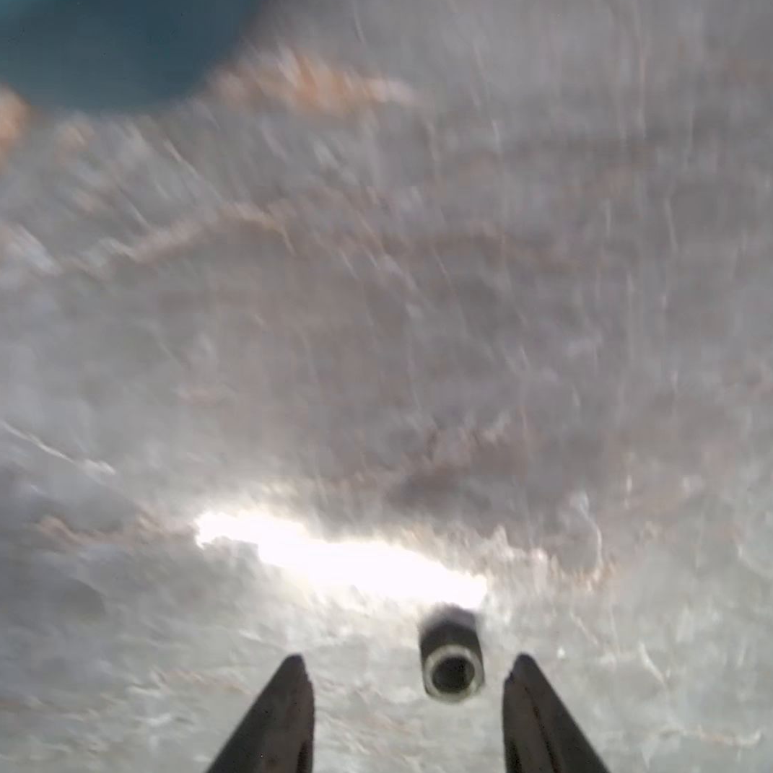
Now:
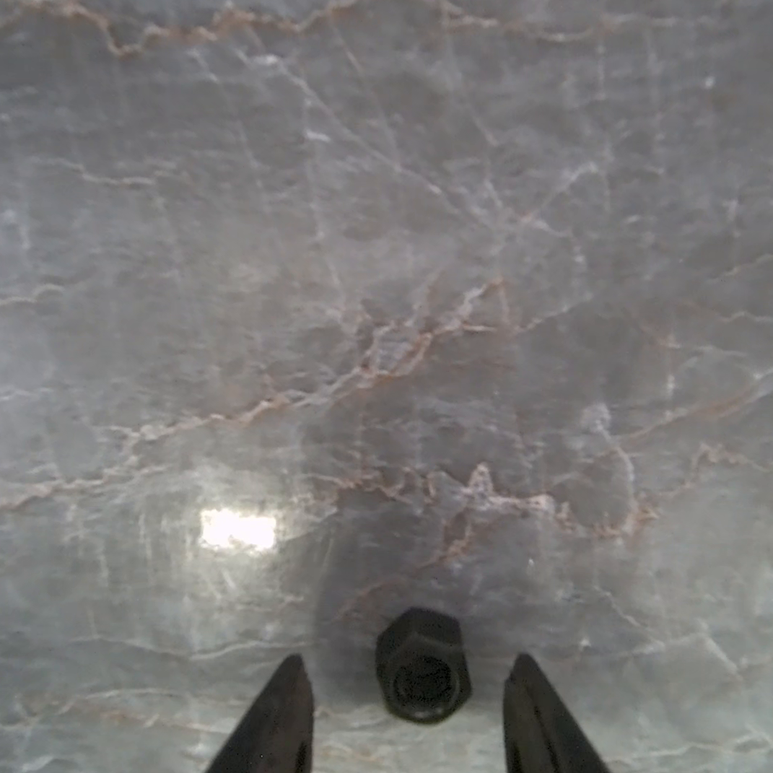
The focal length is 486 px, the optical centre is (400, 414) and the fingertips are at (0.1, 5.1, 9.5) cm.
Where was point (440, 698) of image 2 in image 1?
[461, 686]
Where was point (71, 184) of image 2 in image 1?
[249, 326]
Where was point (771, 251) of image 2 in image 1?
[698, 404]
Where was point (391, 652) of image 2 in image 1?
[428, 652]
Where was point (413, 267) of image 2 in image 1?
[468, 397]
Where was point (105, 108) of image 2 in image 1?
[279, 282]
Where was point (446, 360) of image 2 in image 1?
[483, 457]
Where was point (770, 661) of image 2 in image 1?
[685, 674]
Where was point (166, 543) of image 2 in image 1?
[279, 565]
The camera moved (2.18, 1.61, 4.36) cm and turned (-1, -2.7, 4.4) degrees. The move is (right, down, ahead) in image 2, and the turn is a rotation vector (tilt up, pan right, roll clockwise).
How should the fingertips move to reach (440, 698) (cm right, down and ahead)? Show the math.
Same point in image 1: (461, 686)
Lens distortion: small
Corrected for the turn = (461, 686) rotated by (1, 2.7, -4.4) degrees = (504, 671)
Shift in x = 504 - 440 = 64 px
Pixels from centre = 504 - 400 = 104 px
Depth = (focal length · move right - pixels from centre · move ahead) / shift = (486 · 2.18 - 104 · 4.36) / 64 = (1059.48 - 453.44) / 64 = 606.04 / 64 = 9.5 cm
Right of the camera ≈ 0.8 cm
Down from the camera ≈ 5.2 cm
From the fingertips = (right, down, depth) - fingertips = (0.8, 5.2, 9.5) - (0.1, 5.1, 9.5) = (0.7, 0.1, 0.0) cm
Would the fingertips close on that exact spot? yes
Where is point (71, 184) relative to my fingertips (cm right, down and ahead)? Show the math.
Same point in image 1: (249, 326)
Lens distortion: small
Corrected for the turn = (249, 326) rotated by (1, 2.7, -4.4) degrees = (267, 329)
Shift in x = 267 - 71 = 196 px
Pixels from centre = 267 - 400 = -133 px
Depth = (focal length · move right - pixels from centre · move ahead) / shift = (486 · 2.18 - (-133) · 4.36) / 196 = (1059.48 - (-579.88)) / 196 = 1639.36 / 196 = 8.4 cm
Right of the camera ≈ -5.7 cm
Down from the camera ≈ -3.7 cm
From the fingertips = (right, down, depth) - fingertips = (-5.7, -3.7, 8.4) - (0.1, 5.1, 9.5) = (-5.8, -8.8, -1.1) cm
Would the fingertips close on that exact spot? no
